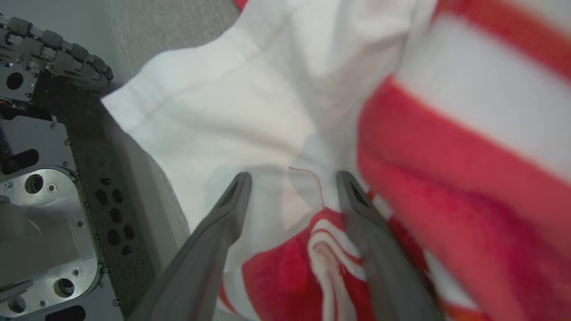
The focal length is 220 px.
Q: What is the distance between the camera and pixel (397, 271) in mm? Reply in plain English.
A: I'd estimate 63 millimetres.
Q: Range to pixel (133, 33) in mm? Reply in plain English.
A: Its depth is about 121 millimetres.
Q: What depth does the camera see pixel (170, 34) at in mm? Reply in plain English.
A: It's about 113 millimetres away.
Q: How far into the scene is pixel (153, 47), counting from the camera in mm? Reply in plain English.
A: Close to 117 millimetres.
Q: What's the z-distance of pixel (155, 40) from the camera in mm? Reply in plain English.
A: That's 116 millimetres.
